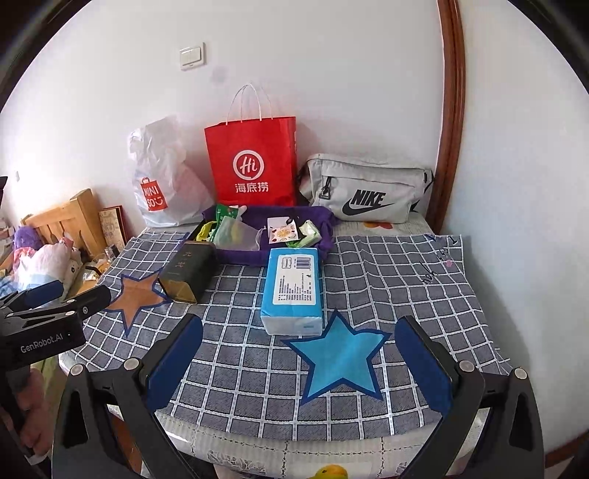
If you measured straight from the point at 384,115 to the point at 169,387 with a ruler, what would you get? A rough figure will do. Tell me briefly.
Best guess: 29 inches.
Of the point at 380,97 and the point at 169,387, which is a longer way from the camera? Answer in a sentence.
The point at 380,97 is the more distant one.
The point at 392,141 and the point at 271,352: which is further from the camera? Answer in a sentence.
The point at 392,141 is deeper.
Work out how far the point at 271,352 is from the point at 380,97. A rough figure will do. Answer in a sentence.
It's about 28 inches.
i need the depth for the point at 384,115
A rough figure will do. Tell me briefly.
22 inches or so.
Find which of the point at 186,137 and the point at 306,350 lies farther from the camera. Answer in a sentence.
That would be the point at 186,137.
